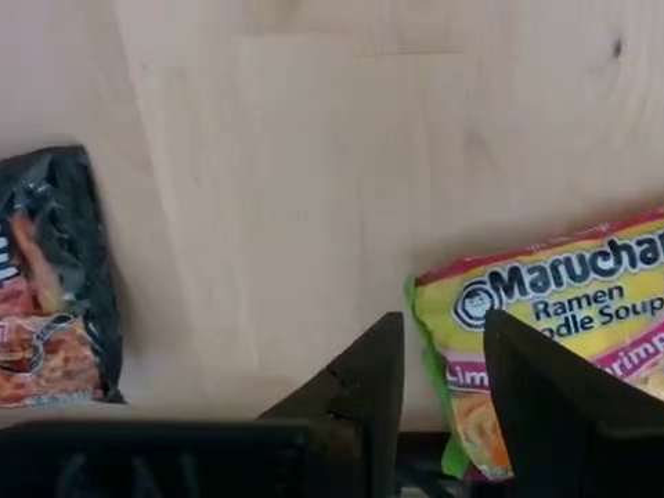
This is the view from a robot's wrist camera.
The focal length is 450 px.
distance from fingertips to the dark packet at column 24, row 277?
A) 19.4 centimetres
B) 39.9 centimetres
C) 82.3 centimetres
A) 19.4 centimetres
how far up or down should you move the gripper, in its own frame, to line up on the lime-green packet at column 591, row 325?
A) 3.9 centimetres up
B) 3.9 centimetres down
B) 3.9 centimetres down
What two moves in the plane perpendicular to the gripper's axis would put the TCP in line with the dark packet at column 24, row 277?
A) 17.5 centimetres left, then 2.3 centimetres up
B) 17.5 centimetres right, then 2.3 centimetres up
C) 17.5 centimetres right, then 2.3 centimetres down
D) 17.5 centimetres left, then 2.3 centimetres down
D) 17.5 centimetres left, then 2.3 centimetres down
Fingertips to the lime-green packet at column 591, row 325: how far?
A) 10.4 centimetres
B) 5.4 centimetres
A) 10.4 centimetres
